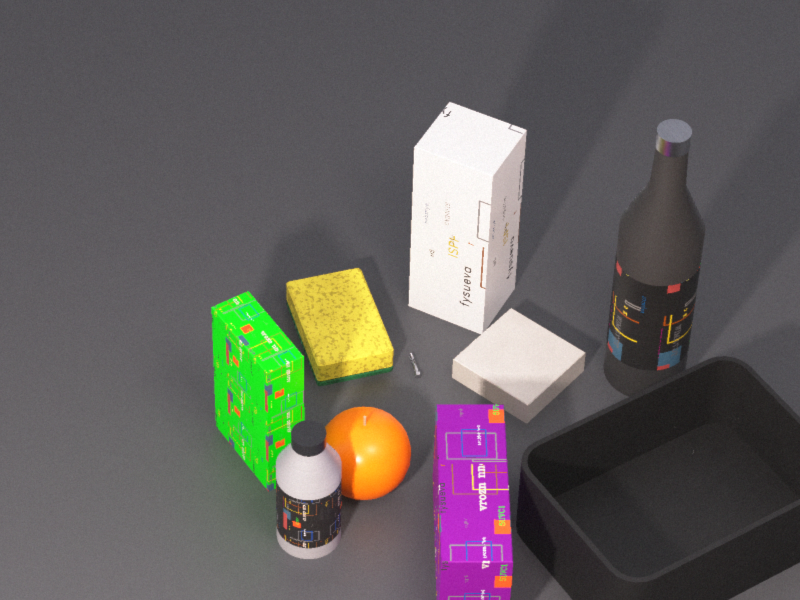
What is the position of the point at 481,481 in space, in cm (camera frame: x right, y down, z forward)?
(6.9, 15.4, 235.9)

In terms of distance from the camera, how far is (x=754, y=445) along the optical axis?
251.4 centimetres

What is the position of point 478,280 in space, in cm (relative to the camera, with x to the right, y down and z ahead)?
(7.2, -1.8, 256.7)

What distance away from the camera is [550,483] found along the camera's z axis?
96.68 inches

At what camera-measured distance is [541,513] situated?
238.6 cm

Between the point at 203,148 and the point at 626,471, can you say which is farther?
the point at 203,148

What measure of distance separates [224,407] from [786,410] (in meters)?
0.499

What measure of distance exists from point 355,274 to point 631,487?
34.4 cm

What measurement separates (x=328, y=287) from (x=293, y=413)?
0.728ft

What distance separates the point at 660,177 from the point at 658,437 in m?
0.256

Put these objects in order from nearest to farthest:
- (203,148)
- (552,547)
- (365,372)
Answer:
(552,547)
(365,372)
(203,148)

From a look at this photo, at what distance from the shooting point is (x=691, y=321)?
8.269ft

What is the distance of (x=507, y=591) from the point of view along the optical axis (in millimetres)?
2327

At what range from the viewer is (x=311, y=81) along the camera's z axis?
2860mm

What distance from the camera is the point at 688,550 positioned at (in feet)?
7.992

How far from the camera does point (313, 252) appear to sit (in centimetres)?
268.7
